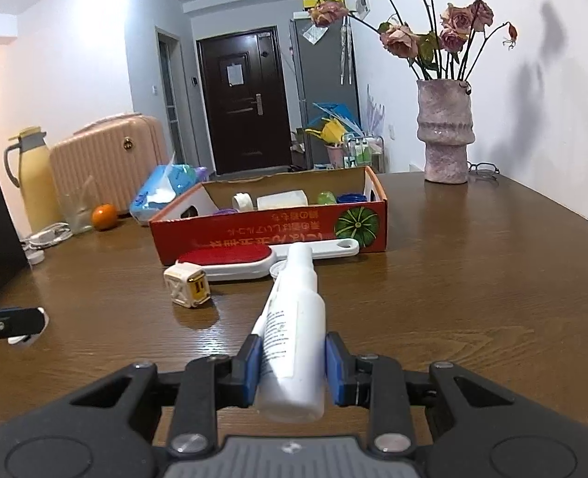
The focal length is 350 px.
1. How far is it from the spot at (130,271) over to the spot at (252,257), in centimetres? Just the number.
21.6
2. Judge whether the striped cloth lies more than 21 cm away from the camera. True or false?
no striped cloth visible
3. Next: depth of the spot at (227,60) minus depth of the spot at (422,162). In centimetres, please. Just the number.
296.9
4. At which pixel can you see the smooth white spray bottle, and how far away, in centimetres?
(291,334), 13.2 cm
